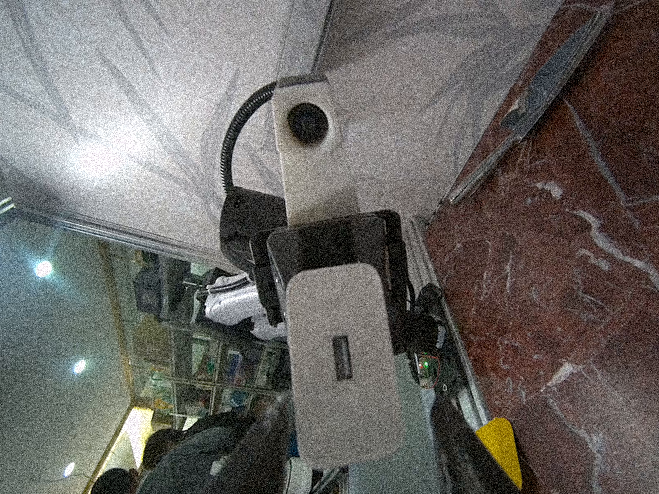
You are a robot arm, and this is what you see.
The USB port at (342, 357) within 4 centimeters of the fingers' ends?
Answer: yep
